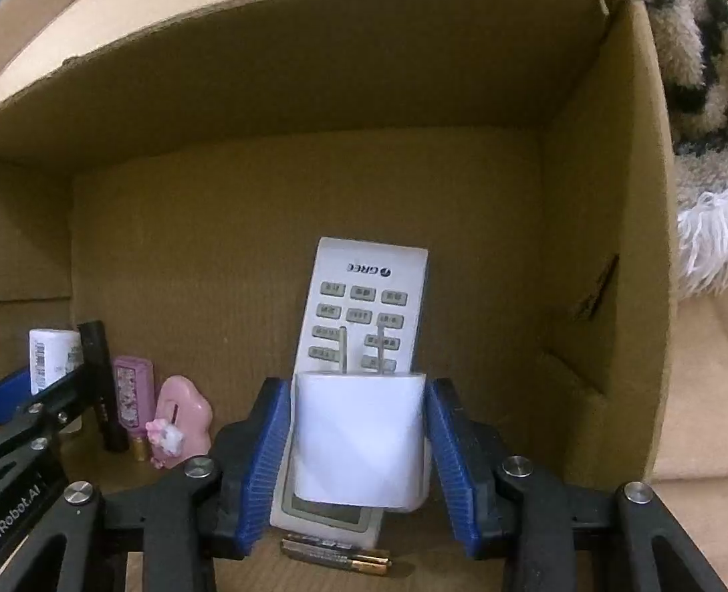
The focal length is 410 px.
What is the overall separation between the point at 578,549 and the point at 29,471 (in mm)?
144

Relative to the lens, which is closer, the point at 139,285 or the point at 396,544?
the point at 396,544

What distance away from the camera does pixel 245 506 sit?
6.8cm

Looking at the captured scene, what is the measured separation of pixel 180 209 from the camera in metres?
0.190

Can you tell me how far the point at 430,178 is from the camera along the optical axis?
0.541 ft

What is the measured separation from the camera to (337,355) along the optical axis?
0.148 meters

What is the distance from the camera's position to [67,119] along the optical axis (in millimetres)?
122

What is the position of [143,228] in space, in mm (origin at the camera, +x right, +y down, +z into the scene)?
(-118, -36, 196)

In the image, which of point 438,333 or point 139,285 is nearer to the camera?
point 438,333

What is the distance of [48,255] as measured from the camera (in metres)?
0.191

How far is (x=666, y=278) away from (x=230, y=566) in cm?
16.5

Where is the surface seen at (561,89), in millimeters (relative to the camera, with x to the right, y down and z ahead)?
(64, -66, 110)

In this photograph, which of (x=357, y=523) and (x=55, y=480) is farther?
(x=357, y=523)

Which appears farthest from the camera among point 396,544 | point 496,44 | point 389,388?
point 396,544

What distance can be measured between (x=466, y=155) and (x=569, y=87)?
5.9 cm

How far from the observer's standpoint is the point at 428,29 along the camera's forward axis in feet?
0.284

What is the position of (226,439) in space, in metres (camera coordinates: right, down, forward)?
(-0.031, 0.033, 0.086)

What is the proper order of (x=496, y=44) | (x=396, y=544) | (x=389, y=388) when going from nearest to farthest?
(x=496, y=44) < (x=389, y=388) < (x=396, y=544)

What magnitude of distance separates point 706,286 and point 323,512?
20.1 centimetres

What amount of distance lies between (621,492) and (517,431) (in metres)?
0.101

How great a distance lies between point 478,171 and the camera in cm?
16.1

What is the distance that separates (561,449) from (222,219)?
6.83 inches

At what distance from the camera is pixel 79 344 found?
154mm
